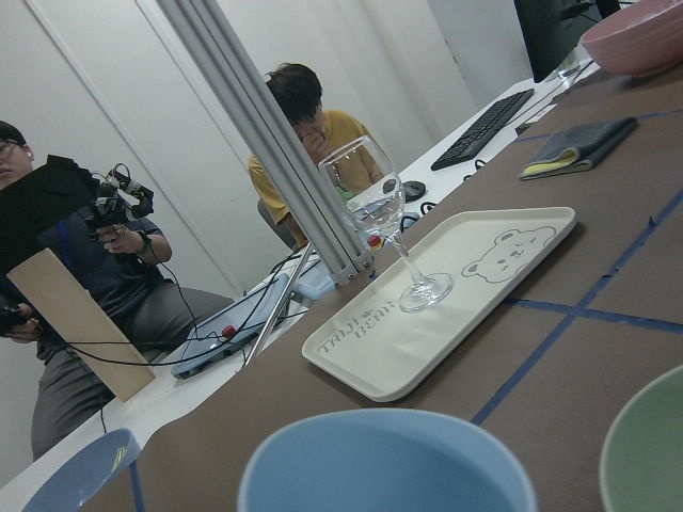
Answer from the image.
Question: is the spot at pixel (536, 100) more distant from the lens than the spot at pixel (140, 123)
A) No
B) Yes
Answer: A) No

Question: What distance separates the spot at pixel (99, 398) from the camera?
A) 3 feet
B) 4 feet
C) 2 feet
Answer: B) 4 feet

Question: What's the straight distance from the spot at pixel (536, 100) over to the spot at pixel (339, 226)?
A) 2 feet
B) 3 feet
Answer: B) 3 feet

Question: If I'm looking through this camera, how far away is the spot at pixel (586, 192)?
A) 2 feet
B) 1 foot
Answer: A) 2 feet

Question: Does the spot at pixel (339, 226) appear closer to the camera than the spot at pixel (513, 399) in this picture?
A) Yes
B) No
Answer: B) No

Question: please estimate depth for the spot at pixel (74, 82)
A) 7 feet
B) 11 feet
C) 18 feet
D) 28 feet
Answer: A) 7 feet

